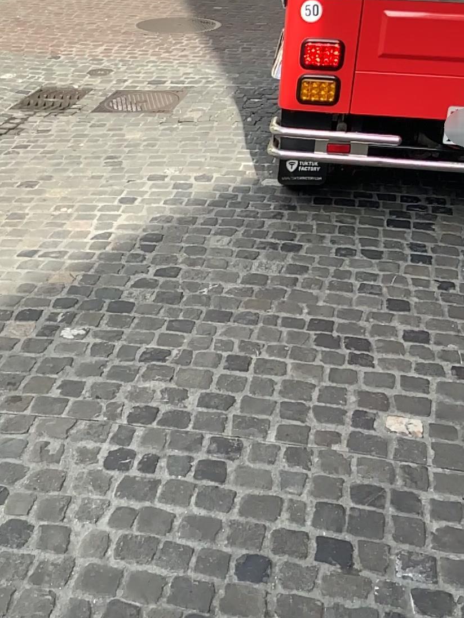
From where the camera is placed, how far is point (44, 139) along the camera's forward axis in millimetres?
4815

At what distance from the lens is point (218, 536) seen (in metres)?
2.08

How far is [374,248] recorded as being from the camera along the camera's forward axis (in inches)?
139

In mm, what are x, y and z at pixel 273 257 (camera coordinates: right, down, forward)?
(155, -196, 3429)

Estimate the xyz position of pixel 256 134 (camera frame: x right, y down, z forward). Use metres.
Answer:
(0.12, -0.88, 4.55)

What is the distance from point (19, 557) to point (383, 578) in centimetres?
81

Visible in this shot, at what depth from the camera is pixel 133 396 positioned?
101 inches

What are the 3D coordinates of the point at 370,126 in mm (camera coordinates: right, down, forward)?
(535, -708, 3524)

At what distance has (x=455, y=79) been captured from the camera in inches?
134

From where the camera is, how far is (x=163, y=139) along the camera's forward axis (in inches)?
183

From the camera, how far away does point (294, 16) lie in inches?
135

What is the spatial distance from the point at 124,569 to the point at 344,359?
1.09 m

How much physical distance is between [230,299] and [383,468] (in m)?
0.99

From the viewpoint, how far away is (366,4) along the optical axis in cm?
331

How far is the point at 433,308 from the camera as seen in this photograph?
3115mm

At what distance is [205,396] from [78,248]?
1.17 metres
